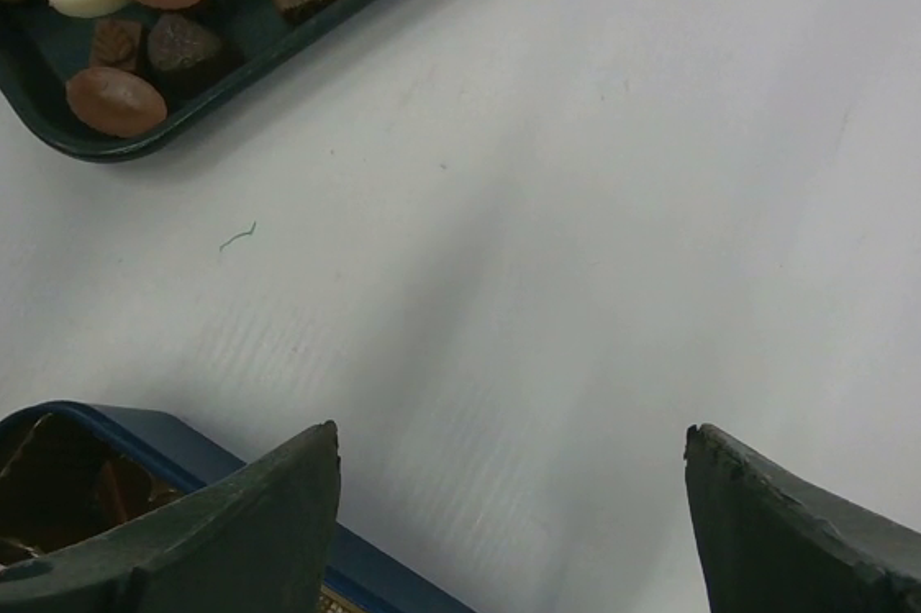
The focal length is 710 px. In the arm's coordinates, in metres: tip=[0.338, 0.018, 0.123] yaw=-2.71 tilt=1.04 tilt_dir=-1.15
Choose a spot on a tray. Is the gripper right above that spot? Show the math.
Tray: at (31, 43)
Spot straight below the gripper: (509, 451)
Error right in the image ~ -0.191 m
Error up in the image ~ 0.162 m
Image right, in the arm's axes = (cos(yaw), sin(yaw)) = (cos(-2.71), sin(-2.71)) = (-0.908, -0.418)
Image up, in the arm's axes = (-sin(yaw), cos(yaw)) = (0.418, -0.908)
Move = error right * image right + error up * image up = -0.191 * (-0.908, -0.418) + 0.162 * (0.418, -0.908) = (0.241, -0.067) m
Goal = tip + move = (0.338, 0.018) + (0.241, -0.067) = (0.579, -0.049) m
Length of the move = sqrt(0.241**2 + (-0.067)**2) = 0.250 m
Lined up (within 0.02 m)? 0.250 >= 0.02, so no
